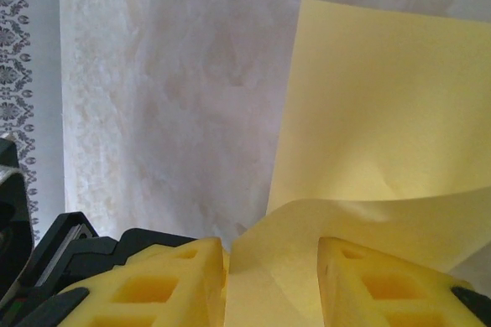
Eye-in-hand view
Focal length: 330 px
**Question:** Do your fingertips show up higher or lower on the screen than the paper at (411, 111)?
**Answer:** lower

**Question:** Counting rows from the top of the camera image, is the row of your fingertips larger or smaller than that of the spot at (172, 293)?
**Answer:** smaller

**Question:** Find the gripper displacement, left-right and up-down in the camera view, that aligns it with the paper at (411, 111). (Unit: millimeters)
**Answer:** 38 right, 38 up

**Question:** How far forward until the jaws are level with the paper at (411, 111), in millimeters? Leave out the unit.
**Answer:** 13

